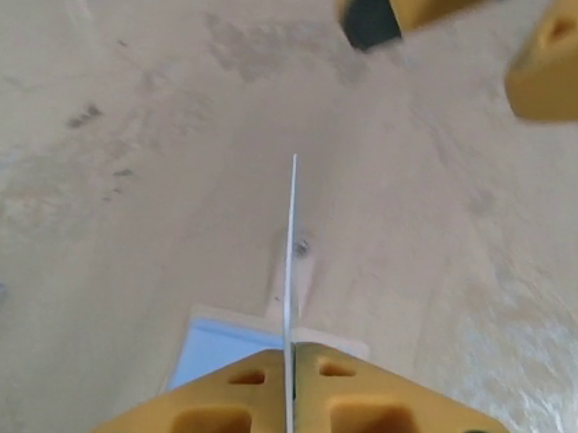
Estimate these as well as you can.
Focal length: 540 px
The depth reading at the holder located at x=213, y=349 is 0.31m.
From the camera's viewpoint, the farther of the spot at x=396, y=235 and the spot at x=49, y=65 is the spot at x=49, y=65.
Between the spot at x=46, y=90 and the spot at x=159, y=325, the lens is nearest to the spot at x=159, y=325.
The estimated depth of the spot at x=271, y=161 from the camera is 0.40m.
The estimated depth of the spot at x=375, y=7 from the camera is 0.16m.
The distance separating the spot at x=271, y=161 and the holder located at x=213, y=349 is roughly 0.15m.
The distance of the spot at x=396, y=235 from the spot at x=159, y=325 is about 0.16m.
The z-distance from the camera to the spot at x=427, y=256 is 0.35m.
